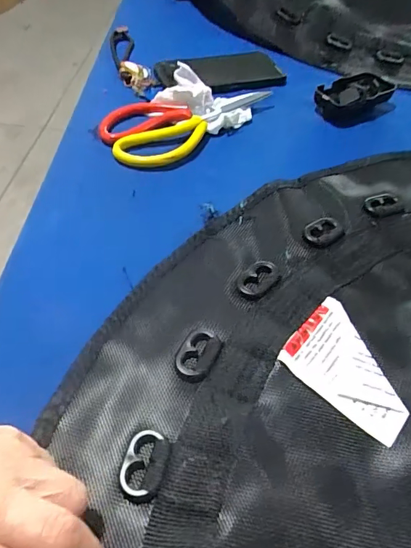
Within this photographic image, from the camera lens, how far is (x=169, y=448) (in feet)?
0.881

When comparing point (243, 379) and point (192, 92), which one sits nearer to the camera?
point (243, 379)

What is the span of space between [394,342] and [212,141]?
0.290 m

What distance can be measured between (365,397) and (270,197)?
20.2cm

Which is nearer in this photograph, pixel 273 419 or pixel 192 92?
pixel 273 419

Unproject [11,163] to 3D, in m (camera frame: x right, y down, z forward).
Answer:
(-0.718, -0.409, 1.620)

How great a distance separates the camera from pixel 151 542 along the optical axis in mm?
240

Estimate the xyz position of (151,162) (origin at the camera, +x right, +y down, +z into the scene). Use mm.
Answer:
(-55, -115, 450)

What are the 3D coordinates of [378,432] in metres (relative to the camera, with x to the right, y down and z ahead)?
(0.114, 0.104, 0.287)

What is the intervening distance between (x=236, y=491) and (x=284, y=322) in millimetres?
126

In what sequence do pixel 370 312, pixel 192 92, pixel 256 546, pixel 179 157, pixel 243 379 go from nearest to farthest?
pixel 256 546
pixel 243 379
pixel 370 312
pixel 179 157
pixel 192 92

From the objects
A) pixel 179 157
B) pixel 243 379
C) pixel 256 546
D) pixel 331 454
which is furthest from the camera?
pixel 179 157

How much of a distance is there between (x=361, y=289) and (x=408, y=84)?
1.336 ft

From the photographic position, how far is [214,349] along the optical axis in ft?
1.027

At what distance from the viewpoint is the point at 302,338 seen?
0.329 metres

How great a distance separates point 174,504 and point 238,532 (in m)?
0.039

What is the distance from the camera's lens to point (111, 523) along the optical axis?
24.3cm

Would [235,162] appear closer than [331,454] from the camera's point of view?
No

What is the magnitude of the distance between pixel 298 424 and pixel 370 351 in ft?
0.273

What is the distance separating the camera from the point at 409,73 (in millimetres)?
638

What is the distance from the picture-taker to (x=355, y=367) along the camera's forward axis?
31.4cm

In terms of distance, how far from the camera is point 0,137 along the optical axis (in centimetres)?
169.0

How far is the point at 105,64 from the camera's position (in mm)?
566
